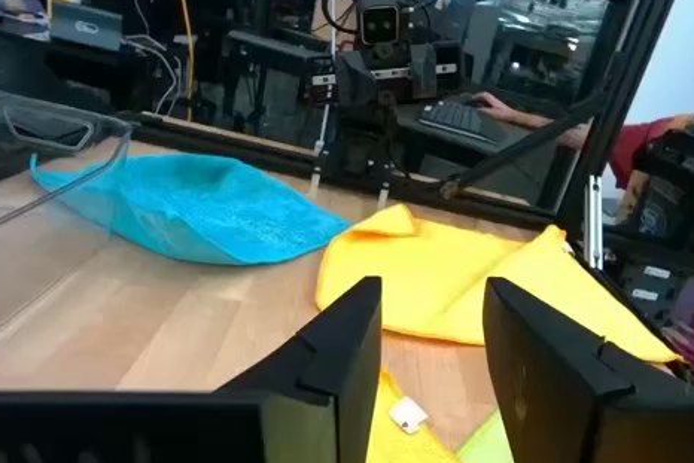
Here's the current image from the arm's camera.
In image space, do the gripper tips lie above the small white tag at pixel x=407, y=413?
yes
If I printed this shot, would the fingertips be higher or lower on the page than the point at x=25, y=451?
higher
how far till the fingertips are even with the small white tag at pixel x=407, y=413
168 millimeters
